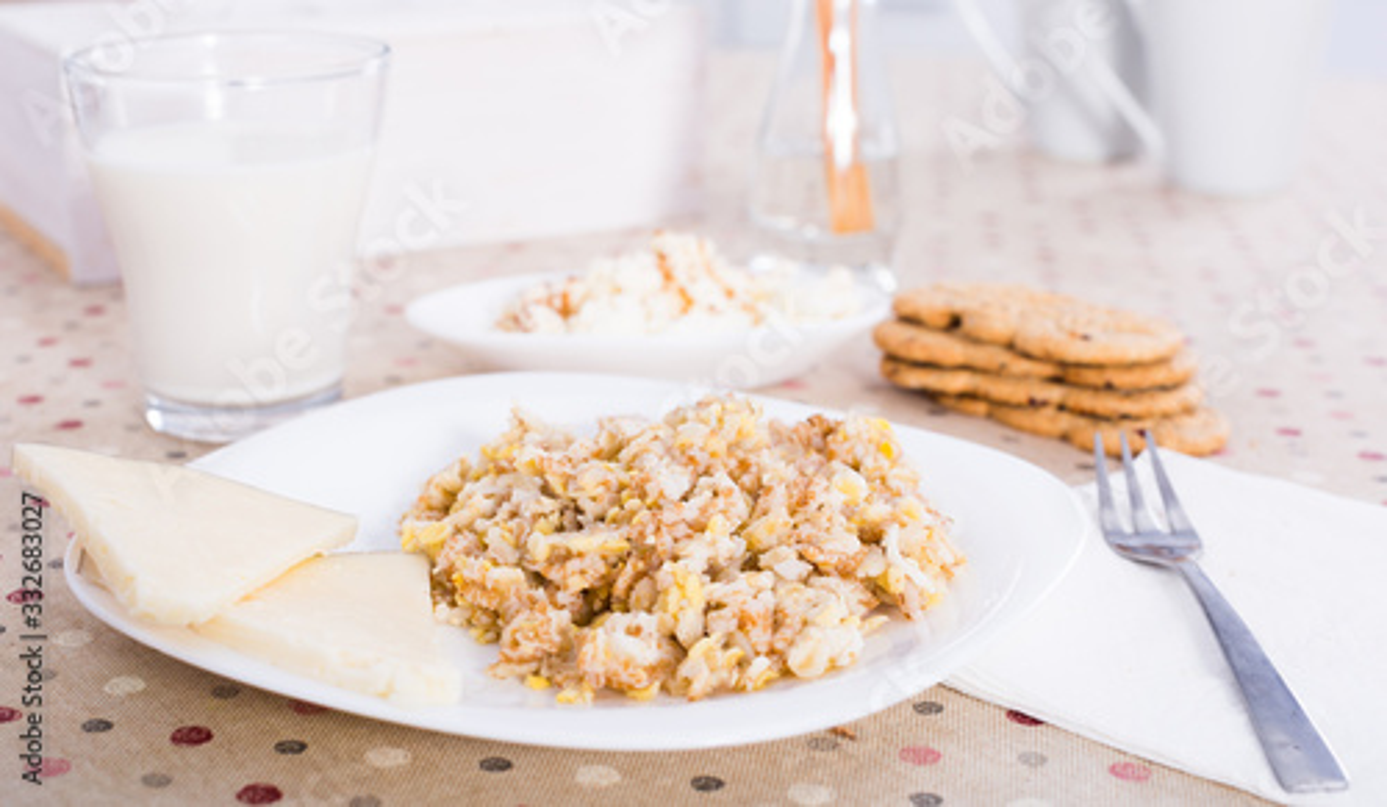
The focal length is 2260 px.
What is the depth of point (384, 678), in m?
0.470
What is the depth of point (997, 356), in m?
0.702
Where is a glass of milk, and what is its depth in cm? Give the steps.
Pixel: (231, 212)
Edge pixels: (226, 34), (239, 436)
Size in pixels = √((239 − 226)² + (436 − 34)²) = 402 px
Actual size ≈ 11.9 cm
Depth = focal length × actual size / size in pixels = 2260 × 11.9 / 402 = 66.9 cm
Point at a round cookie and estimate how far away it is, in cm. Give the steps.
Pixel: (1041, 392)
Edge pixels: (883, 372), (1194, 409)
Size in pixels = √((1194 − 883)² + (409 − 372)²) = 313 px
Actual size ≈ 9.6 cm
Depth = focal length × actual size / size in pixels = 2260 × 9.6 / 313 = 69.3 cm
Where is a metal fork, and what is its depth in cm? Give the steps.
Pixel: (1227, 625)
Edge pixels: (1097, 436), (1327, 788)
Size in pixels = √((1327 − 1097)² + (788 − 436)²) = 420 px
Actual size ≈ 9.4 cm
Depth = focal length × actual size / size in pixels = 2260 × 9.4 / 420 = 50.6 cm
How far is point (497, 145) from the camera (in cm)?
92.8
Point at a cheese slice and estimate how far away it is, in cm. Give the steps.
Pixel: (178, 531)
Edge pixels: (15, 470), (348, 542)
Size in pixels = √((348 − 15)² + (542 − 470)²) = 341 px
Actual size ≈ 7.6 cm
Depth = focal length × actual size / size in pixels = 2260 × 7.6 / 341 = 50.4 cm
